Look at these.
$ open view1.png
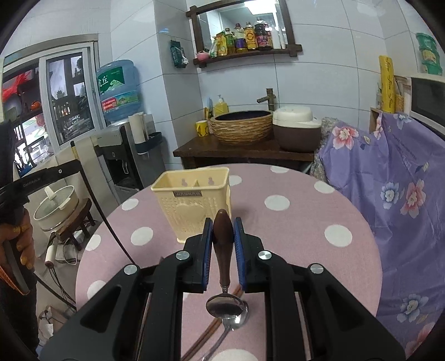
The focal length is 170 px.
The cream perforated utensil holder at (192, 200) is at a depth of 29.8cm.
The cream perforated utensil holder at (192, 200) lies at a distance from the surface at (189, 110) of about 99.5cm.
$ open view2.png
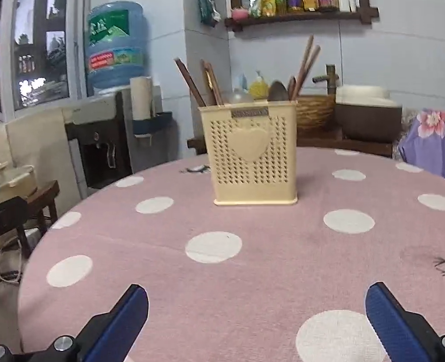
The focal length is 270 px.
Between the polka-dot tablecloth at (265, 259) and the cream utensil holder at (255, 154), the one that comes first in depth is the polka-dot tablecloth.
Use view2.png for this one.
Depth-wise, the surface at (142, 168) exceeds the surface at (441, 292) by 95.8cm.
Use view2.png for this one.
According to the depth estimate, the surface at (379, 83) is 109.0cm from the camera.
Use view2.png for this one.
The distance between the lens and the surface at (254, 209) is 40.6cm.
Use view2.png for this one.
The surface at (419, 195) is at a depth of 38.3cm.
